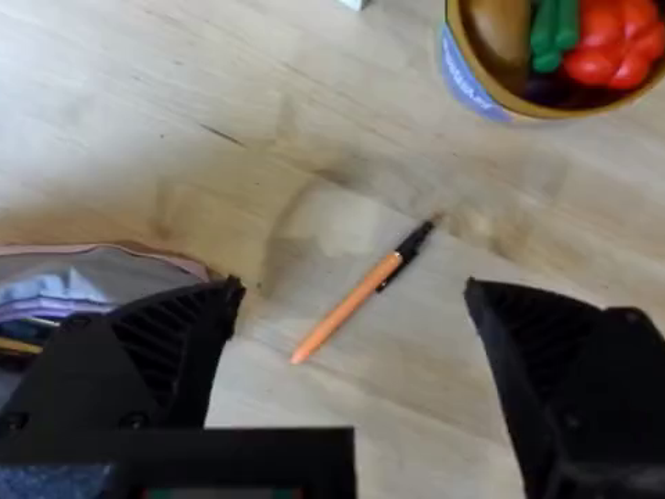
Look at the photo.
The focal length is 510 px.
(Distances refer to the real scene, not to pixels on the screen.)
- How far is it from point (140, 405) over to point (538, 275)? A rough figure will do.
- 34 centimeters
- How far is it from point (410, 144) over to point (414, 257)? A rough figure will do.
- 8 centimeters
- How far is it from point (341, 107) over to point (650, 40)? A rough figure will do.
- 19 centimeters
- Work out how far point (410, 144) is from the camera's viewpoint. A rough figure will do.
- 37 centimeters
